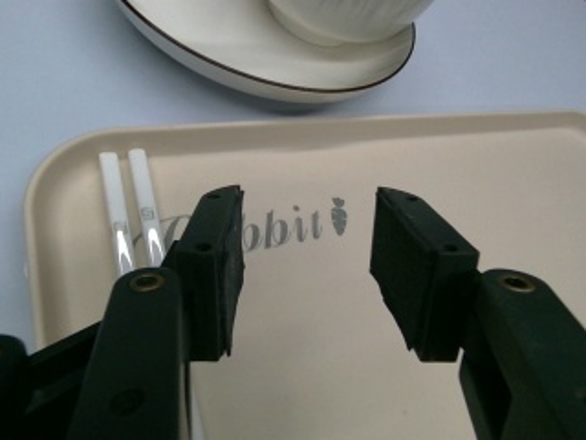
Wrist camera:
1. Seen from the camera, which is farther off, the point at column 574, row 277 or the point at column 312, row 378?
The point at column 574, row 277 is farther.
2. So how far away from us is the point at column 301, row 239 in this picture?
Looks like 17.4 cm.
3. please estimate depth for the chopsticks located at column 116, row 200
About 14.8 cm.
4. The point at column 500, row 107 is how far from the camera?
Its depth is about 28.9 cm.
